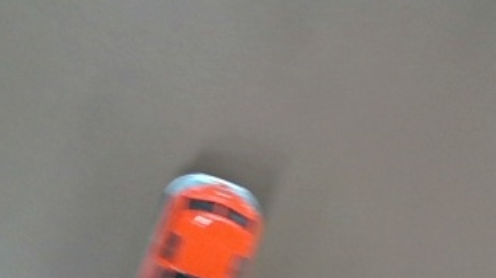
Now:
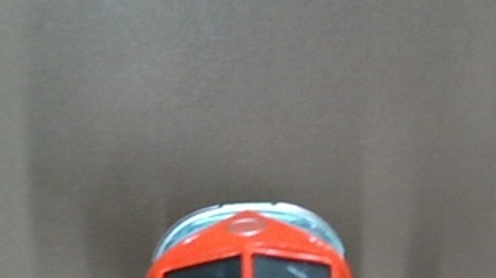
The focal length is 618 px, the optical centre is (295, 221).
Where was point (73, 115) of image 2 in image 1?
[165, 109]
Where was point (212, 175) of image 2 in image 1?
[216, 160]
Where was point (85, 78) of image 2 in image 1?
[177, 95]
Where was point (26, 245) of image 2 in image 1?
[117, 158]
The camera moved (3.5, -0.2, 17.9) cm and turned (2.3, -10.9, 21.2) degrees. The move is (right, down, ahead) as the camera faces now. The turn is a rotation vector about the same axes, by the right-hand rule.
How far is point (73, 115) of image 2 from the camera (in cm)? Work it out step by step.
Same point in image 1: (165, 109)
Lens distortion: small
With the camera's turn undone = (165, 109) rotated by (-2.3, 10.9, -21.2) degrees = (256, 168)
Disparity in x = 256 - 73 = 183 px
Pixels from centre = 256 - 295 = -39 px
Depth = (focal length × move right - pixels from centre × move ahead) / disparity = (618 × 3.5 - (-39) × 17.9) / 183 = (2163 - (-698.1)) / 183 = 2861.1 / 183 = 15.6 cm
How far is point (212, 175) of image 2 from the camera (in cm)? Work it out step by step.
Same point in image 1: (216, 160)
Lens distortion: small
With the camera's turn undone = (216, 160) rotated by (-2.3, 10.9, -21.2) degrees = (319, 196)
Disparity in x = 319 - 212 = 107 px
Pixels from centre = 319 - 295 = 24 px
Depth = (focal length × move right - pixels from centre × move ahead) / disparity = (618 × 3.5 - 24 × 17.9) / 107 = (2163 - 429.6) / 107 = 1733.4 / 107 = 16.2 cm
